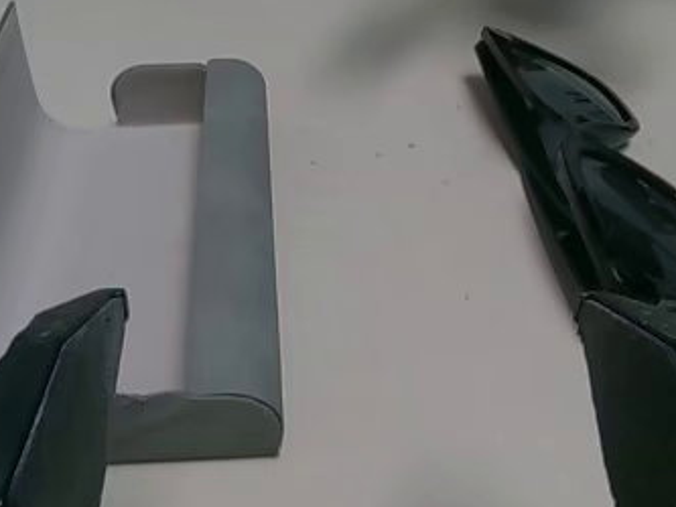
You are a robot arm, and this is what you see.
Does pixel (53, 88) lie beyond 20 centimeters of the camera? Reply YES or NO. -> YES.
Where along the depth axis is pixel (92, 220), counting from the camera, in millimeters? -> 261 millimeters.
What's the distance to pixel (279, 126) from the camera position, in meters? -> 0.301 meters.
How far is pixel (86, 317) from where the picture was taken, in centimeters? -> 10.7 centimeters.
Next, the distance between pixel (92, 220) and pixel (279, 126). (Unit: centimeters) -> 8.0 centimeters.
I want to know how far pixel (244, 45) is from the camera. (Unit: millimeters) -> 348 millimeters.
